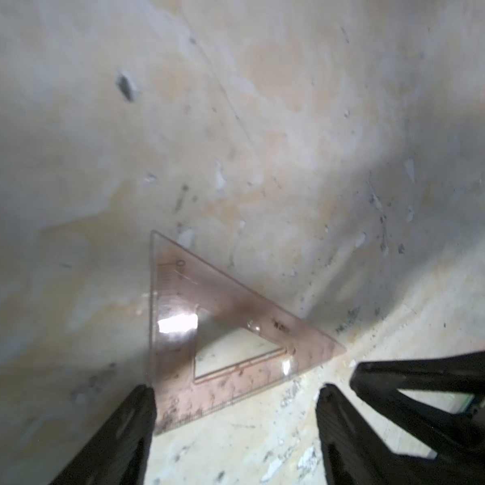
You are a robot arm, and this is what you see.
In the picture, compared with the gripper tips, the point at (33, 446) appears lower.
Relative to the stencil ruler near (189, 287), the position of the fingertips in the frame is lower.
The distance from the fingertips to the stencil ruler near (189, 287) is 41 millimetres.
